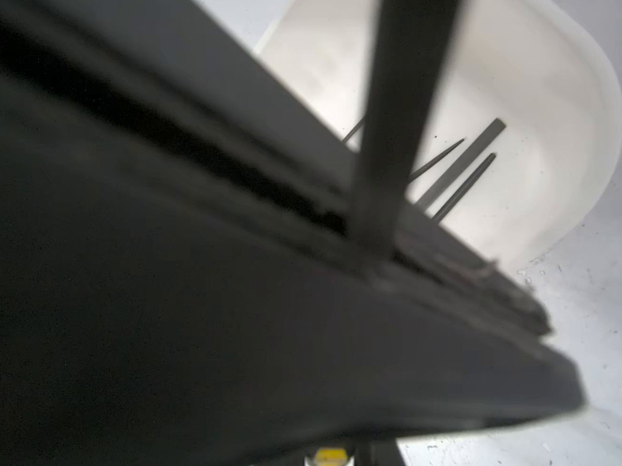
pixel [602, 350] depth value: 16 cm
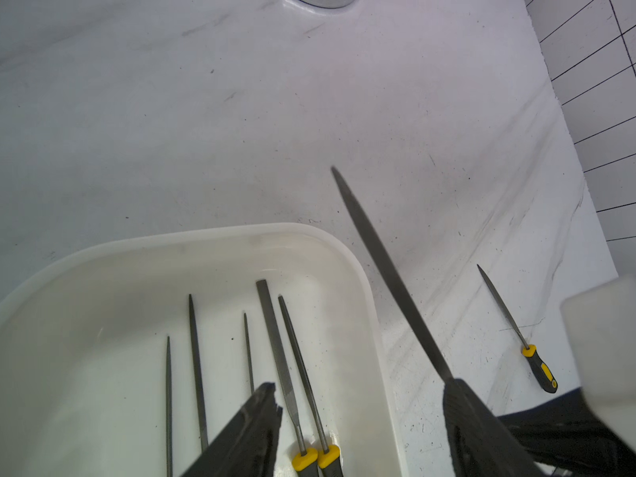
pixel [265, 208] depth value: 22 cm
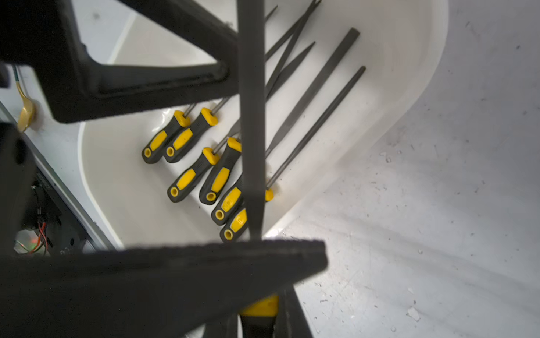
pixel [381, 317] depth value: 19 cm
